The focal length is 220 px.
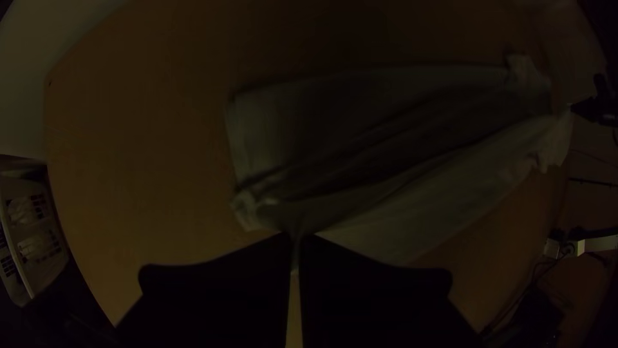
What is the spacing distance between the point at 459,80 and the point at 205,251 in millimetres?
333

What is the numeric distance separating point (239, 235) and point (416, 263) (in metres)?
0.182

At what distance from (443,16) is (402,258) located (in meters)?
0.320

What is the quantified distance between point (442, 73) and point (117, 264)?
0.429m

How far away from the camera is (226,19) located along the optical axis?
17.3cm

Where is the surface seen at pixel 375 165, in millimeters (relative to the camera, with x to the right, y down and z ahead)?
(66, -9, 176)

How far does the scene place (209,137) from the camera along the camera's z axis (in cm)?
18.2

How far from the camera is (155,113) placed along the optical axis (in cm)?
17.5

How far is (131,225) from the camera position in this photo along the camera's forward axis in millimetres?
180

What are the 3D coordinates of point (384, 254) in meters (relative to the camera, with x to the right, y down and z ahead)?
(0.085, 0.074, 0.190)

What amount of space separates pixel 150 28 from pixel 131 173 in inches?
6.36

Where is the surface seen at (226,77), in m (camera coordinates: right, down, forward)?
(-0.062, -0.089, 0.179)

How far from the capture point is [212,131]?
0.182 m

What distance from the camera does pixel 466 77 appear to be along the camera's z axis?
192mm

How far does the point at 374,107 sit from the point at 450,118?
91 mm

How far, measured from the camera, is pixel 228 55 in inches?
6.98

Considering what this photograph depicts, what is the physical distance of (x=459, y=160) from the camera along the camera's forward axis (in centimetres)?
18.2

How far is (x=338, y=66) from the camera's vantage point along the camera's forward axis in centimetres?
18.5
